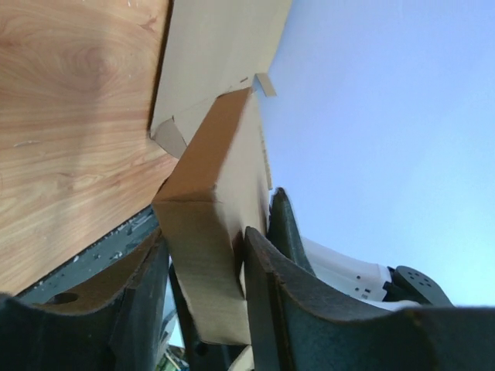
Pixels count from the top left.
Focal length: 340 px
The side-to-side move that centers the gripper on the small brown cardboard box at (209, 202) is 0.2 cm right.
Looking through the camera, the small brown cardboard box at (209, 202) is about 11.4 cm away.
